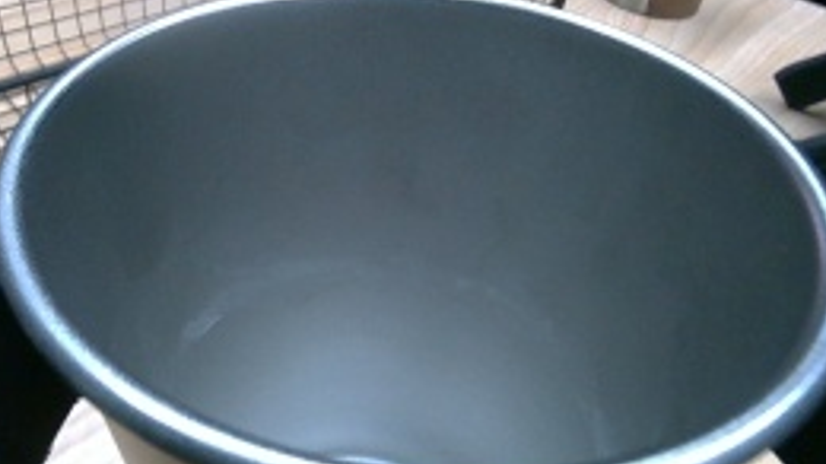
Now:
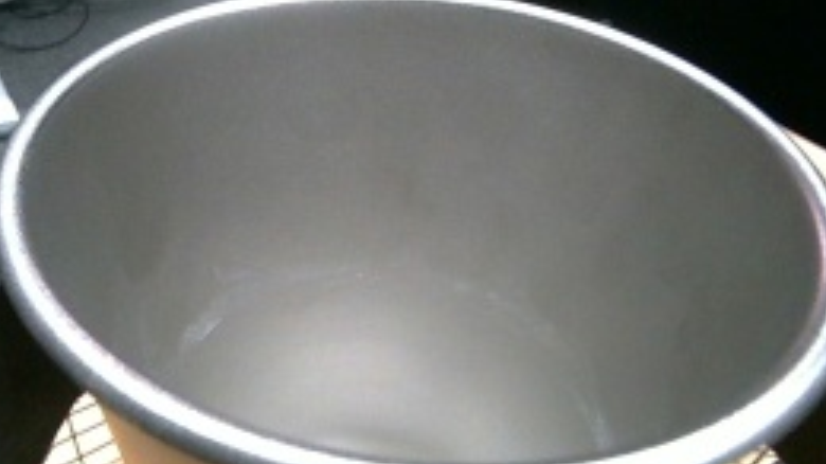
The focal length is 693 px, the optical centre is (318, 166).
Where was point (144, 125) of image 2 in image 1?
moved
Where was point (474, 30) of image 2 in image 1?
moved
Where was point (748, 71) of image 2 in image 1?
out of view
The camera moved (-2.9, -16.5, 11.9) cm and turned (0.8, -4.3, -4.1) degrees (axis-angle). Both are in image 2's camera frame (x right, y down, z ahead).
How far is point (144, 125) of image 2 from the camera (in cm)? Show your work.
Same point in image 1: it moved, so can't triangulate
Depth ≈ 9.5 cm
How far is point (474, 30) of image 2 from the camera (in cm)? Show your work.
Same point in image 1: it moved, so can't triangulate
Depth ≈ 11.0 cm
